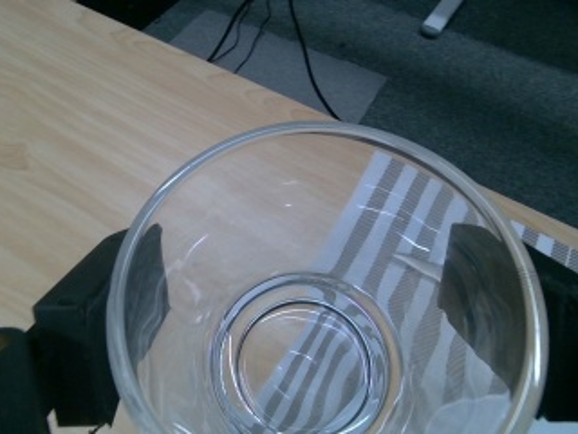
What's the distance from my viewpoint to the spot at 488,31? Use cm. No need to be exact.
The camera is 148 cm from the spot at 488,31.
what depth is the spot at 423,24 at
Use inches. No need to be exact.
The depth is 57 in.
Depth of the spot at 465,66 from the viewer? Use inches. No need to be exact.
Roughly 54 in from the viewpoint.
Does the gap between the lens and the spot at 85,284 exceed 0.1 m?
no
